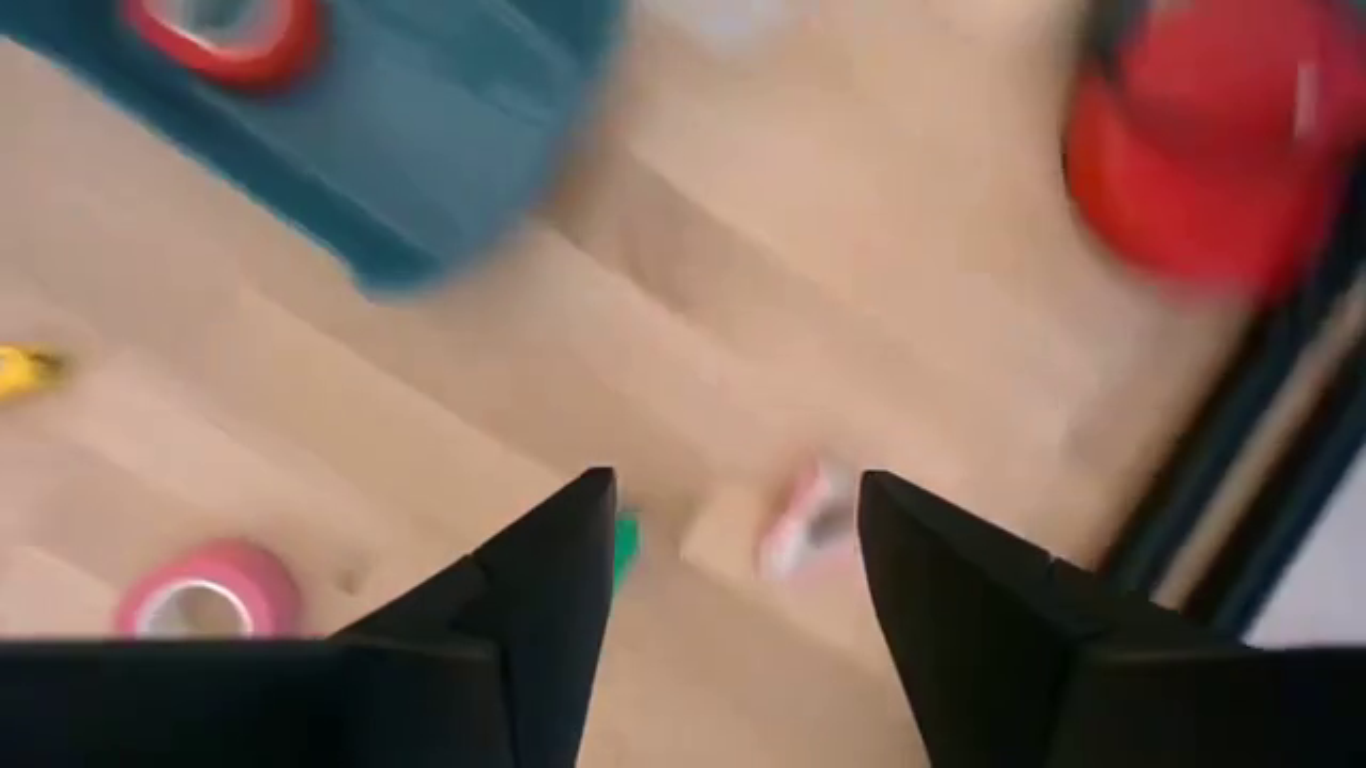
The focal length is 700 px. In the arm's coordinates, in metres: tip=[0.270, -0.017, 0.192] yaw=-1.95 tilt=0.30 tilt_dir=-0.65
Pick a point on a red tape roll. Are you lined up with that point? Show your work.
Red tape roll: at (225, 572)
Where the gripper would land: (663, 392)
Error right in the picture ≈ -0.183 m
Error up in the picture ≈ -0.073 m
Picture right, in the arm's axes = (cos(yaw), sin(yaw)) = (cos(-1.95), sin(-1.95)) = (-0.370, -0.929)
Picture up, in the arm's axes = (-sin(yaw), cos(yaw)) = (0.929, -0.370)
Move = error right × picture right + error up × picture up = -0.183 × (-0.370, -0.929) + (-0.073) × (0.929, -0.370) = (0.000, 0.197) m
Target = tip + move = (0.270, -0.017) + (0.000, 0.197) = (0.270, 0.180) m
Distance to move = √(0.000² + 0.197²) = 0.197 m
Lined up (within 0.02 m)? 0.197 ≥ 0.02, so no
